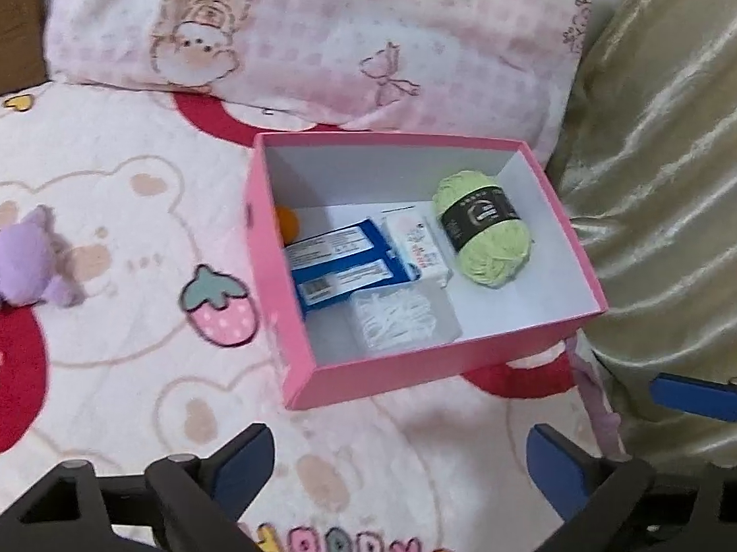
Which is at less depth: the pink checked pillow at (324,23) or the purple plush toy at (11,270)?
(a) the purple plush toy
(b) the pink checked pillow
a

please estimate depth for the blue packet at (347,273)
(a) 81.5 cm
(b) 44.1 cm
b

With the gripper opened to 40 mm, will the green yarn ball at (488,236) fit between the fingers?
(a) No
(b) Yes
a

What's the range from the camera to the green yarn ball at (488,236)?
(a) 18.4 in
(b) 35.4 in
a

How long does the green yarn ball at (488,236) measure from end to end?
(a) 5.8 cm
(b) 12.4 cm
b

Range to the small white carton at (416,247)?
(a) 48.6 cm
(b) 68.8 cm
a

